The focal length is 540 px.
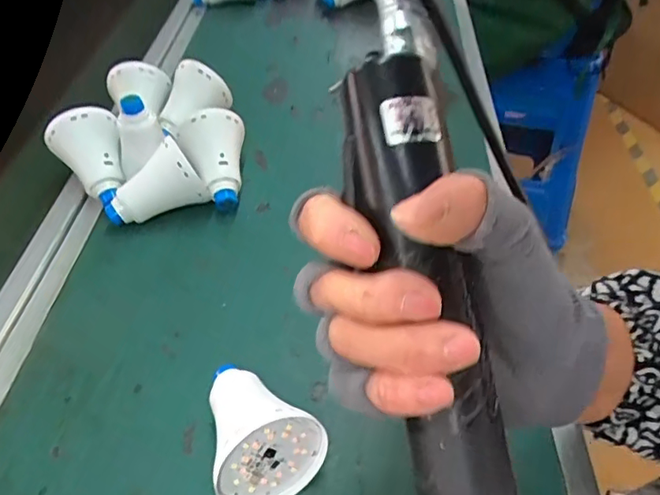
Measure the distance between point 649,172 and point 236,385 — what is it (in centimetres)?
208.2

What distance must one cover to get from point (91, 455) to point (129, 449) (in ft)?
0.08

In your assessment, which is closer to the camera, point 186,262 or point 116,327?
point 116,327

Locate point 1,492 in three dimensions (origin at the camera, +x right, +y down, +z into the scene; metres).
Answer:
(-0.194, 0.145, 0.321)

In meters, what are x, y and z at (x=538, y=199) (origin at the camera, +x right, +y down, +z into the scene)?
(0.527, -0.122, 1.365)

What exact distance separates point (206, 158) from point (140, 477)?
0.895ft

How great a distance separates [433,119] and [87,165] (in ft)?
1.28

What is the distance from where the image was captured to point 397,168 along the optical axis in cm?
19.5

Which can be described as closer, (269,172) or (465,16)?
(269,172)

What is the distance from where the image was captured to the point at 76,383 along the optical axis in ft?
1.23

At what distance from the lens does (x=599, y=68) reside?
3.792 ft

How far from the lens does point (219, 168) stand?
0.49m

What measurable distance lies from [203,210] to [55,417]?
20.8 centimetres

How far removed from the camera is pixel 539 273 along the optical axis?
19.7 cm

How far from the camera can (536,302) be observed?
200 millimetres

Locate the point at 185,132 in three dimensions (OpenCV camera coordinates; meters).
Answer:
(-0.131, -0.104, 0.492)

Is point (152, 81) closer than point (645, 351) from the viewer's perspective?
No

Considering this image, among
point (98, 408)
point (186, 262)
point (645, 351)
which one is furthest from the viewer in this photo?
point (186, 262)

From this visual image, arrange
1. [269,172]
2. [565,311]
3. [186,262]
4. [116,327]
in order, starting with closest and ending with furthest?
[565,311] → [116,327] → [186,262] → [269,172]

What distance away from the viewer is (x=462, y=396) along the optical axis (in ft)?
0.59

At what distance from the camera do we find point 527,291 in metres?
0.20

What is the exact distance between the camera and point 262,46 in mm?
751

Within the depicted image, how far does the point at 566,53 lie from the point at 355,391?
4.070 feet
